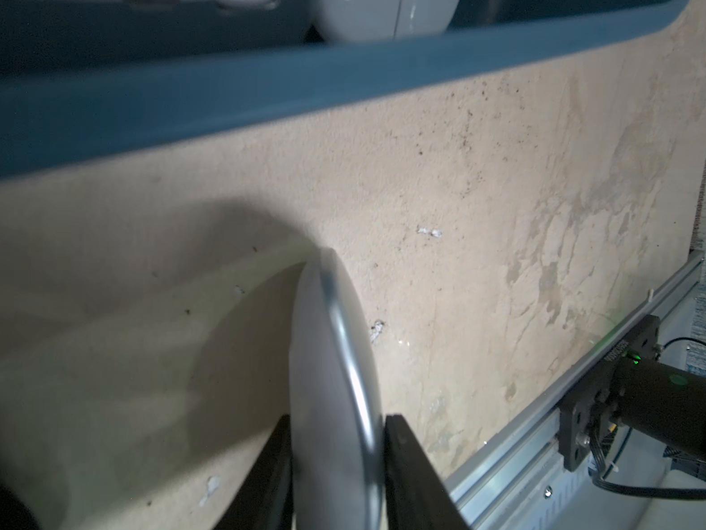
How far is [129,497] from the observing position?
0.287ft

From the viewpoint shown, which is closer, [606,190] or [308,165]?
[308,165]

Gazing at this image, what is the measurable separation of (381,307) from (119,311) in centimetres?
8.9

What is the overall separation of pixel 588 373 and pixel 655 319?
14.1 cm

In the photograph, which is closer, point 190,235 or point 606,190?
point 190,235

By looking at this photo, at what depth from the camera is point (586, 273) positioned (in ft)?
0.800

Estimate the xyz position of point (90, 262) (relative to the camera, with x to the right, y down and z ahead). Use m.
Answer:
(-0.065, 0.000, 0.073)

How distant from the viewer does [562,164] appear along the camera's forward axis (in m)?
0.192

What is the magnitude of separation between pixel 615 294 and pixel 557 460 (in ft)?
0.487

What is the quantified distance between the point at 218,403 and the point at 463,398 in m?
0.137

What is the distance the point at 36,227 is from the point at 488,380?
8.31 inches

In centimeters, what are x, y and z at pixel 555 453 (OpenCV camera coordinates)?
(16.9, 14.7, 26.1)

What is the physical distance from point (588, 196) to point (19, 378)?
299 millimetres

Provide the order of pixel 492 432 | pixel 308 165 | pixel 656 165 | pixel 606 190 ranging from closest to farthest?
pixel 308 165 → pixel 492 432 → pixel 606 190 → pixel 656 165

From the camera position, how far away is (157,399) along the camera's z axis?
87mm

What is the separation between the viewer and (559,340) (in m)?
0.237

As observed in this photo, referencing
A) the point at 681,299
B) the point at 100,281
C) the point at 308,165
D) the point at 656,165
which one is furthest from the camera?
the point at 681,299

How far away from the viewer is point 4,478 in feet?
0.233

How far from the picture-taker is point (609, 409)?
288 millimetres

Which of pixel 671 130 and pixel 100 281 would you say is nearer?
pixel 100 281

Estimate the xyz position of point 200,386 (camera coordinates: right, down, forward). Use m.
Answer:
(-0.047, 0.035, 0.093)

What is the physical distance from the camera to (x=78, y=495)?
8.0cm

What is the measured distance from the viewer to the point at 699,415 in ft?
0.847
